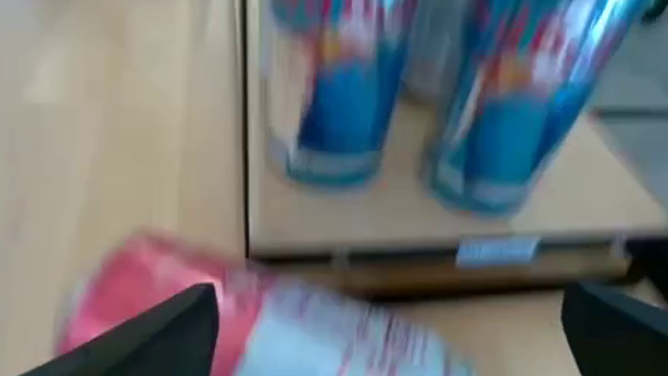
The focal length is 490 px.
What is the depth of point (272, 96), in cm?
19.0
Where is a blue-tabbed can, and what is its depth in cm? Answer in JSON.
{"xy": [556, 9], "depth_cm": 14.0}
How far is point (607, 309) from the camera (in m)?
0.091
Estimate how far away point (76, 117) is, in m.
0.295
